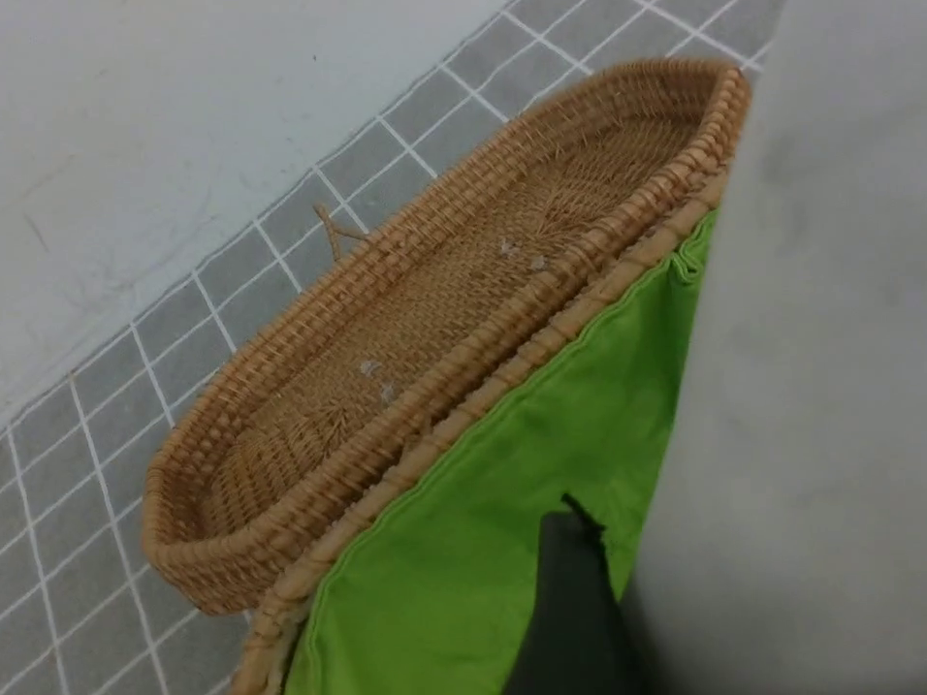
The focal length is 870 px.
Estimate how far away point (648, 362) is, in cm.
25.6
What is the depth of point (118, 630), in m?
0.412
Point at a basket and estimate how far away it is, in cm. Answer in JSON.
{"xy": [395, 337], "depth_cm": 38.7}
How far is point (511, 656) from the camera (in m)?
0.281
